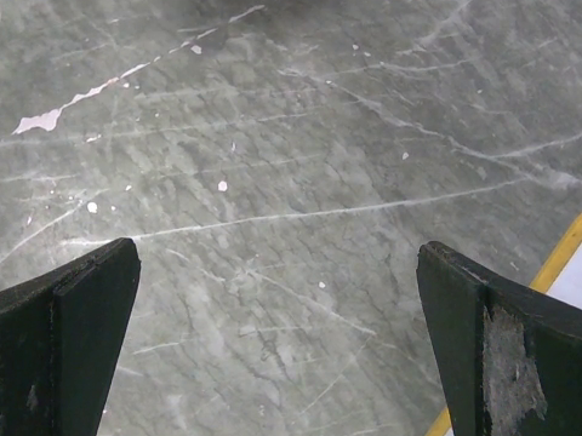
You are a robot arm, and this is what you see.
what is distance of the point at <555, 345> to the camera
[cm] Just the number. 7.5
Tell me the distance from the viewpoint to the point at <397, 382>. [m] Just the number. 0.309
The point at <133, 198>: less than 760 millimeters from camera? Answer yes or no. Yes.
